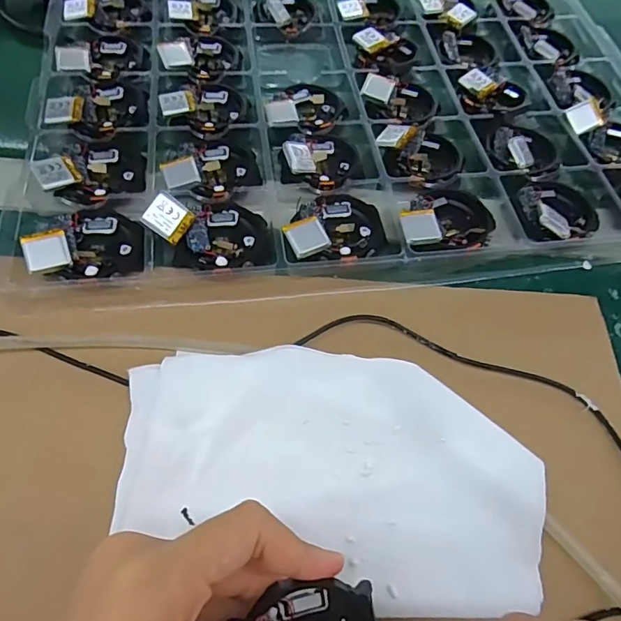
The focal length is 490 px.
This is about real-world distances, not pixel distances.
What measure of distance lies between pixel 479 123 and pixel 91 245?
0.27m

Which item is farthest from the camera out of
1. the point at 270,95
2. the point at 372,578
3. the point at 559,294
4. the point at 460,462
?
the point at 270,95

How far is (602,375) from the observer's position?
259 mm

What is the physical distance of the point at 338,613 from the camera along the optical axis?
0.18 metres

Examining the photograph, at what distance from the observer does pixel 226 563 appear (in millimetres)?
153

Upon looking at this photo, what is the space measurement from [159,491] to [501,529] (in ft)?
0.49

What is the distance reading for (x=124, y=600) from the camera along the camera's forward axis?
0.14 m

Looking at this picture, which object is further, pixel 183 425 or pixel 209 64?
pixel 209 64

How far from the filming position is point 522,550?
0.678ft

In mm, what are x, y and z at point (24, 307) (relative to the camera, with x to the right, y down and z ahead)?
(-152, -2, 258)

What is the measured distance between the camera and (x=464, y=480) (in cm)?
21.9

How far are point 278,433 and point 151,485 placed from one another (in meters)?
0.06

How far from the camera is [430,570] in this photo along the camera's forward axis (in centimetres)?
20.2

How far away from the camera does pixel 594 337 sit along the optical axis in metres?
0.27

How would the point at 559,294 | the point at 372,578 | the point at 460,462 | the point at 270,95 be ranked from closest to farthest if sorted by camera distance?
1. the point at 372,578
2. the point at 460,462
3. the point at 559,294
4. the point at 270,95

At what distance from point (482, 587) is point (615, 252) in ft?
0.71

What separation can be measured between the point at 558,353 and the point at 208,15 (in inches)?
14.34

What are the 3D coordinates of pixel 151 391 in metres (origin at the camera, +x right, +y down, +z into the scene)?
(-0.076, 0.039, 0.231)

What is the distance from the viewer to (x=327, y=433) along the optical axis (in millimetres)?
232

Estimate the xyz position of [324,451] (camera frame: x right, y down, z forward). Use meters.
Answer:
(0.007, 0.066, 0.228)

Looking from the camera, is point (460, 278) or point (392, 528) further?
point (460, 278)

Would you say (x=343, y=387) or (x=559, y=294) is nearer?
(x=343, y=387)
